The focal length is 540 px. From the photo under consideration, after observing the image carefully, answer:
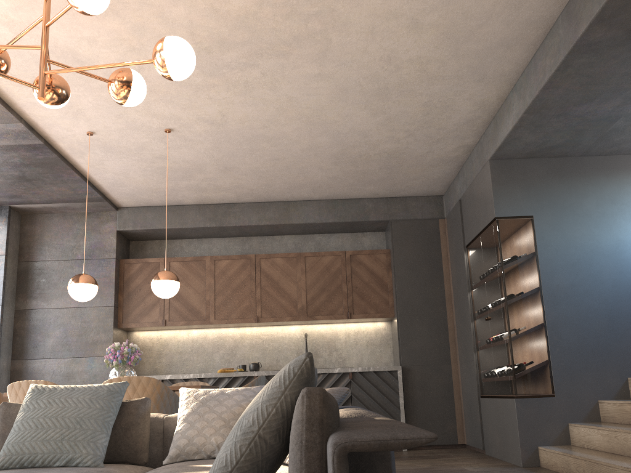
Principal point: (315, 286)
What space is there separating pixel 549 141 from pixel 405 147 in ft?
4.39

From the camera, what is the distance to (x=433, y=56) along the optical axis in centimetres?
398

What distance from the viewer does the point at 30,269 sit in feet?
21.8

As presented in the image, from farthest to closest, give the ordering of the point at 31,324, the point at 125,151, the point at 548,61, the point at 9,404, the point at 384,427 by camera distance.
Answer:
the point at 31,324, the point at 125,151, the point at 548,61, the point at 9,404, the point at 384,427

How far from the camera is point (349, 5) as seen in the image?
3421mm

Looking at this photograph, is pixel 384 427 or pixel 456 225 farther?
pixel 456 225

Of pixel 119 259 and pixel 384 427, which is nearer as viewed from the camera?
pixel 384 427

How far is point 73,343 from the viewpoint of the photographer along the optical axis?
6.47 metres

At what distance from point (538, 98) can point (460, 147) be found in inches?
57.8

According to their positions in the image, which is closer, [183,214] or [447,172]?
[447,172]

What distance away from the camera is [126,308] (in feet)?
22.0

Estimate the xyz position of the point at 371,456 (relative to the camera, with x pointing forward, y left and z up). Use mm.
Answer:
(2056, -213, -641)

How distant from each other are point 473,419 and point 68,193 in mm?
5143

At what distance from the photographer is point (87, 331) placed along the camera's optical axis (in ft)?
21.3

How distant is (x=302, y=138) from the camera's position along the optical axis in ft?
17.0

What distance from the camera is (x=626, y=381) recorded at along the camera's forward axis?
15.4ft

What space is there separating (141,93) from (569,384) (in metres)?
4.05

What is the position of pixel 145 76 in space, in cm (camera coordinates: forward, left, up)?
(407, 128, 158)

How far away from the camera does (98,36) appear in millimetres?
3615

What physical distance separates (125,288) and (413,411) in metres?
3.79

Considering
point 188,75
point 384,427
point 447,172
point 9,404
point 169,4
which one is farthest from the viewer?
point 447,172

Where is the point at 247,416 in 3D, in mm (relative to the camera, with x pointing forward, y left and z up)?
(1513, 189, -361)

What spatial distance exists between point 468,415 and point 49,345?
16.2ft
